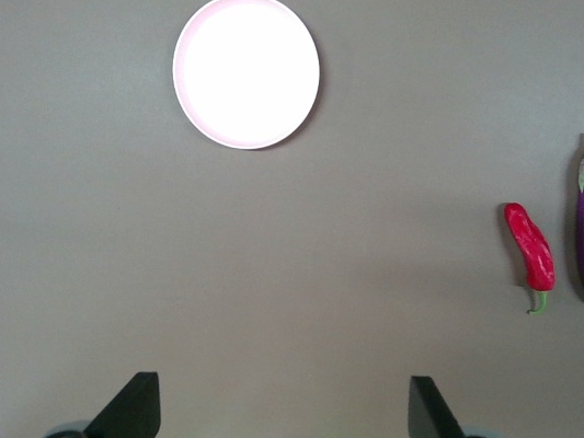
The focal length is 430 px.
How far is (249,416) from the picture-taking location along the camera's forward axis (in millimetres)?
707

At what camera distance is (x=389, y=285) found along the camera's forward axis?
0.64 m

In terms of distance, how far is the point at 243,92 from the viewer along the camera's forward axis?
1.965 ft

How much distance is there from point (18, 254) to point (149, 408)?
67.2 cm

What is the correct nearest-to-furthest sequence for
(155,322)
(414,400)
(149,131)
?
(414,400) → (149,131) → (155,322)

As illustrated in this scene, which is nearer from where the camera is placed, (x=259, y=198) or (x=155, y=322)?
(x=259, y=198)

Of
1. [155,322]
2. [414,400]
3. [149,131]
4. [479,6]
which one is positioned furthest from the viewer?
[155,322]

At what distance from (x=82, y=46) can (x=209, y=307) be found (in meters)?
0.42

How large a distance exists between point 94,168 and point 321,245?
0.36 metres

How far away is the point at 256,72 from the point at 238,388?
49.5 cm

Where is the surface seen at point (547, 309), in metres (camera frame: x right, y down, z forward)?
(0.390, 0.138, 0.622)

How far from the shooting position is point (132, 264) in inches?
26.58

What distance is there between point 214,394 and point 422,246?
0.42 meters

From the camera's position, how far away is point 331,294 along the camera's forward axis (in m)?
0.65

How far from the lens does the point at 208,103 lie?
0.60m

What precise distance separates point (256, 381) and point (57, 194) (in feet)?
1.41

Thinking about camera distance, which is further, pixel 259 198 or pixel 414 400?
pixel 259 198

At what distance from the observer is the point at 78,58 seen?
625 millimetres

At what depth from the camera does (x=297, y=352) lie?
2.213 ft

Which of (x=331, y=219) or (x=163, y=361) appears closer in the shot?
(x=331, y=219)

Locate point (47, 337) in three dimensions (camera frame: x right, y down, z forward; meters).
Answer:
(-0.408, 0.199, 0.715)

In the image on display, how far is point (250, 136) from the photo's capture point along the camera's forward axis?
60.7 cm

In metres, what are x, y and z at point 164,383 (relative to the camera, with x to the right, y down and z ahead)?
(-0.214, 0.278, 0.710)
